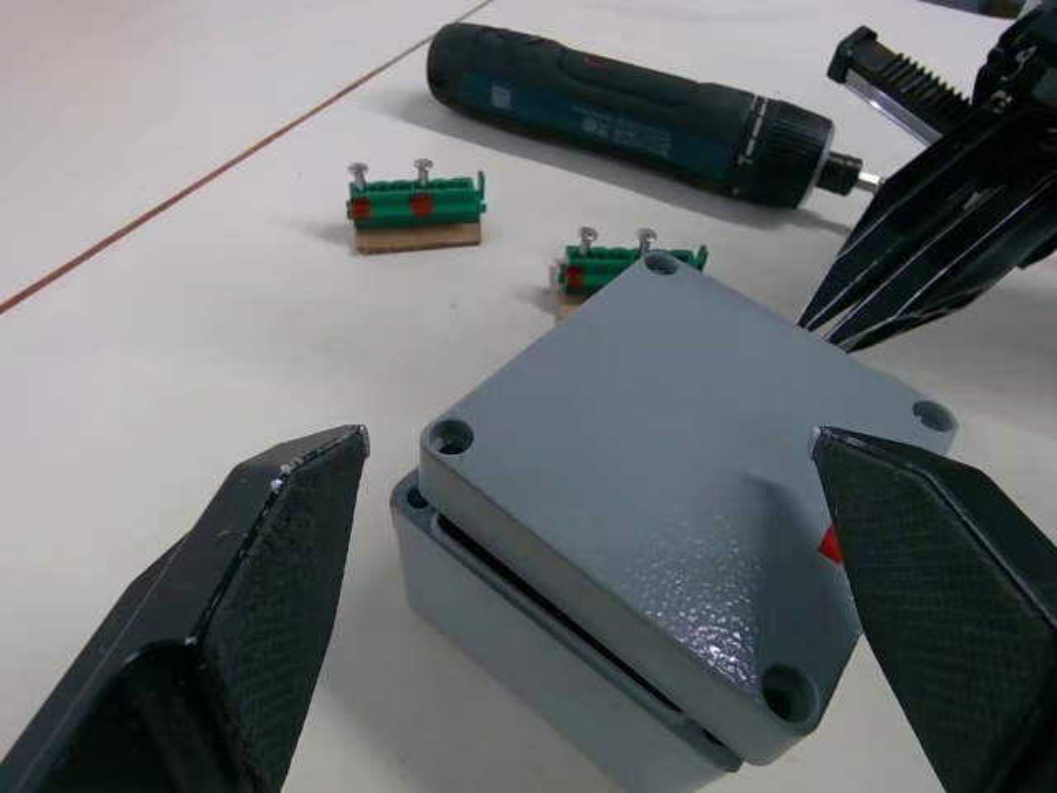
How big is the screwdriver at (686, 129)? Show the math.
Real size ≈ 17.0 cm
Endpoints: (427, 61), (826, 167)
Apparent size = sqrt((826 - 427)^2 + (167 - 61)^2) = 413 px
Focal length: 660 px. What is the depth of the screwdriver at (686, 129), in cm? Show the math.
Distance = focal length * real size / apparent size = 660 * 17.0 / 413 = 27.2 cm
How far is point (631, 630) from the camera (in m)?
0.095
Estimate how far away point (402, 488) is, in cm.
11.8
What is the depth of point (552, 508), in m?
0.101
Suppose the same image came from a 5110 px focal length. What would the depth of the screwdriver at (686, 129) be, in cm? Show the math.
Distance = focal length * real size / apparent size = 5110 * 17.0 / 413 = 210.3 cm
